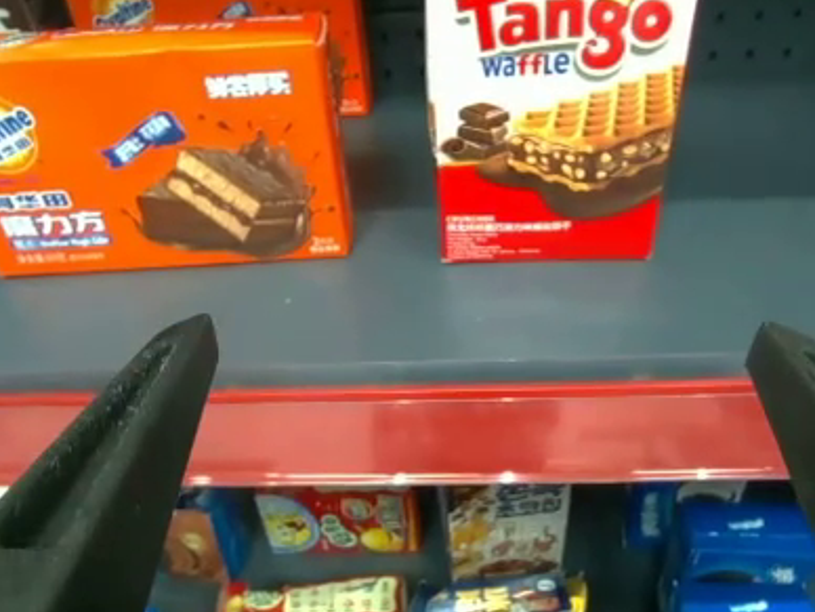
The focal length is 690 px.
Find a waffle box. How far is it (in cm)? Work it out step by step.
Location: (553, 120)
Opposite edges: (431, 129), (675, 129)
Size in the image = 675 − 431 = 244 px
Real size ≈ 9.9 cm
Depth = focal length × real size / size in the image = 690 × 9.9 / 244 = 28.0 cm
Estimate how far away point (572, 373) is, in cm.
26.8
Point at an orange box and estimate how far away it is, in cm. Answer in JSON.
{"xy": [124, 146], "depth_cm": 29.3}
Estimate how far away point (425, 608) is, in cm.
49.0
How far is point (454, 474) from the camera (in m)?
0.286
